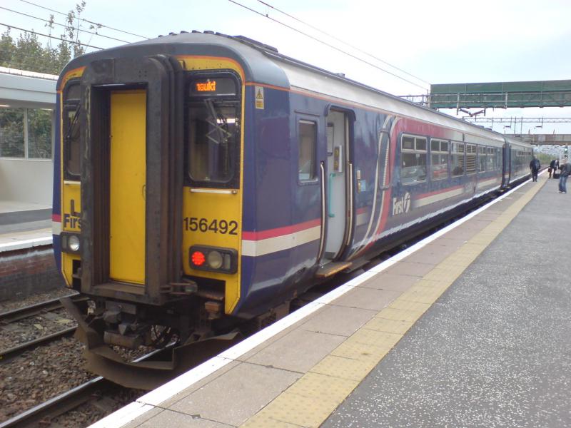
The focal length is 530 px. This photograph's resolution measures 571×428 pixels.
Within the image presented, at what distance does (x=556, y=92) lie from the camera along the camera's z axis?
39281 millimetres

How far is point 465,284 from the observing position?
267 inches

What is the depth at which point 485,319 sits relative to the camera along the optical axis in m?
5.40

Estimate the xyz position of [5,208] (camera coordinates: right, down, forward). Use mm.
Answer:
(-7969, -152, 15102)

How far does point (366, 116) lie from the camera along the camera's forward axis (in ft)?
24.0

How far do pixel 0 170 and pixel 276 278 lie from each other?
14.7 m

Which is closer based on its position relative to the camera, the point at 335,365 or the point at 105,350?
the point at 335,365

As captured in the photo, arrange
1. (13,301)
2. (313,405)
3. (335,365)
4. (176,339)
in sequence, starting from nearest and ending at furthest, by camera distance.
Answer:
(313,405)
(335,365)
(176,339)
(13,301)

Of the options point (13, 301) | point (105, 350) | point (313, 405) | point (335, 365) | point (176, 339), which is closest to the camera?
point (313, 405)

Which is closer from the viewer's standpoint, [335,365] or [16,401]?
[335,365]

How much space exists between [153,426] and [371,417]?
134 cm

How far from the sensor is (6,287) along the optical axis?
8.37 metres

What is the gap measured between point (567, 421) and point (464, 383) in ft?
2.35

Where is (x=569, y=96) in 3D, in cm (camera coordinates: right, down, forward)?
(2084, -863, 3900)

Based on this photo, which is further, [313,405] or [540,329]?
[540,329]

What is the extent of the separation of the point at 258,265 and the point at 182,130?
54.6 inches

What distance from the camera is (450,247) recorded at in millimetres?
9312

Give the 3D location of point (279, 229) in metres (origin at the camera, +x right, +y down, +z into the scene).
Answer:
(-0.06, 0.14, 4.98)

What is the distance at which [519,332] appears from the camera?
16.6 ft

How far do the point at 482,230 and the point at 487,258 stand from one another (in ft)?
10.3

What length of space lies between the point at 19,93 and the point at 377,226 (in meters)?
10.3

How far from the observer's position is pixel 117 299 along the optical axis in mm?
4945

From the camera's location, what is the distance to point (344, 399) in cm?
356
